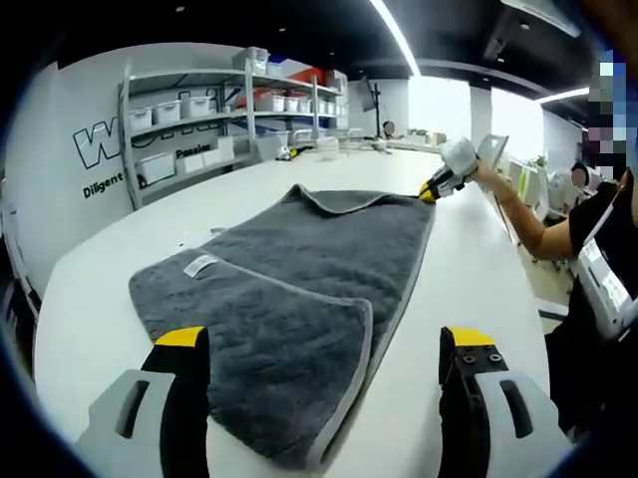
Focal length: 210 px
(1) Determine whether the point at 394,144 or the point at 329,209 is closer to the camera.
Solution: The point at 329,209
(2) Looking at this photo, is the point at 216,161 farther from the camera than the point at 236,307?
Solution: Yes
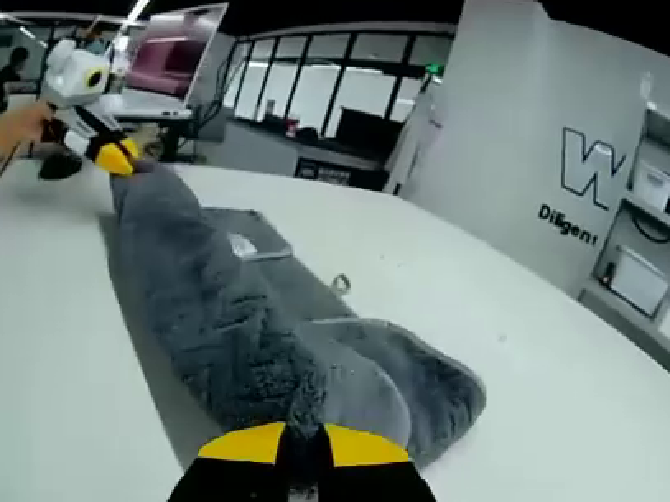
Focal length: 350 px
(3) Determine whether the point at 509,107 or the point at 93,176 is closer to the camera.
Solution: The point at 93,176
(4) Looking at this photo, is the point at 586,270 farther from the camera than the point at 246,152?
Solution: No
